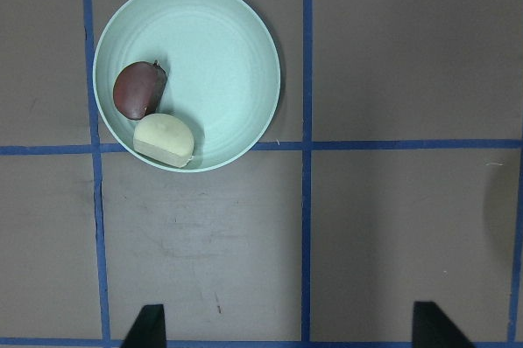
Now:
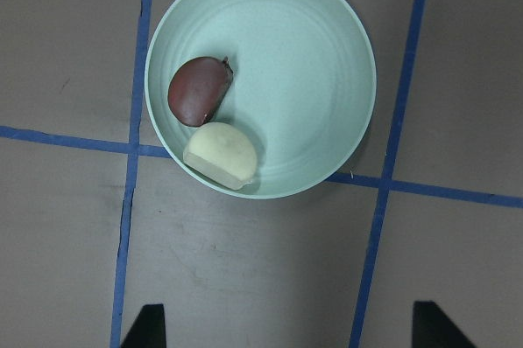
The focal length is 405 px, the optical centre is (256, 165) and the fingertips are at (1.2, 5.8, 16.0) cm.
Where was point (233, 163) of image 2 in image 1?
[172, 143]
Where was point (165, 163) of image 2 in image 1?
[123, 155]
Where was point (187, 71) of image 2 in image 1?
[124, 76]
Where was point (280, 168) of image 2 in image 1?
[217, 145]
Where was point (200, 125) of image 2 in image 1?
[142, 117]
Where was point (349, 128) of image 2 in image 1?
[266, 103]
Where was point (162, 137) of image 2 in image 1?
[114, 133]
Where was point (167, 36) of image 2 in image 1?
[108, 51]
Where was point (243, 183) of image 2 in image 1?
[185, 159]
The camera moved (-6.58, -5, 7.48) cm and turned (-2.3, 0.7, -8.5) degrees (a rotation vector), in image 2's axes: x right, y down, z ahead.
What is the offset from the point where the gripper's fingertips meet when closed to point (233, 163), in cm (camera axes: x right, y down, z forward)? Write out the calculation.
In image 1: (172, 143)
Lens distortion: small
Without the rotation = (172, 143) rotated by (2.3, -0.7, 8.5) degrees = (172, 114)
Disparity in x = 172 - 233 = -61 px
Pixels from centre = 172 - 256 = -84 px
Depth = (focal length × move right - pixels from centre × move ahead) / disparity = (405 × (-6.58) - (-84) × 7.48) / (-61) = (-2664.9 - (-628.32)) / (-61) = -2036.58 / (-61) = 33.4 cm
Right of the camera = (x - centre x) × depth / focal length = (233 - 256) × 33.4 / 405 = -1.9 cm
Down from the camera = (y - centre y) × depth / focal length = (163 - 165) × 33.4 / 405 = -0.2 cm
From the fingertips = (right, down, depth) - fingertips = (-1.9, -0.2, 33.4) - (1.2, 5.8, 16.0) = (-3.1, -6.0, 17.4) cm
Would closing now pinch that exact spot? no
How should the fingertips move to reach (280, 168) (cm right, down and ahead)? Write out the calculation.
In image 1: (217, 145)
Lens distortion: small
Without the rotation = (217, 145) rotated by (2.3, -0.7, 8.5) degrees = (216, 123)
Disparity in x = 216 - 280 = -64 px
Pixels from centre = 216 - 256 = -40 px
Depth = (focal length × move right - pixels from centre × move ahead) / disparity = (405 × (-6.58) - (-40) × 7.48) / (-64) = (-2664.9 - (-299.2)) / (-64) = -2365.7 / (-64) = 37.0 cm
Right of the camera = (x - centre x) × depth / focal length = (280 - 256) × 37.0 / 405 = 2.2 cm
Down from the camera = (y - centre y) × depth / focal length = (168 - 165) × 37.0 / 405 = 0.3 cm
From the fingertips = (right, down, depth) - fingertips = (2.2, 0.3, 37.0) - (1.2, 5.8, 16.0) = (1.0, -5.5, 21.0) cm
Would closing now pinch that exact spot? no
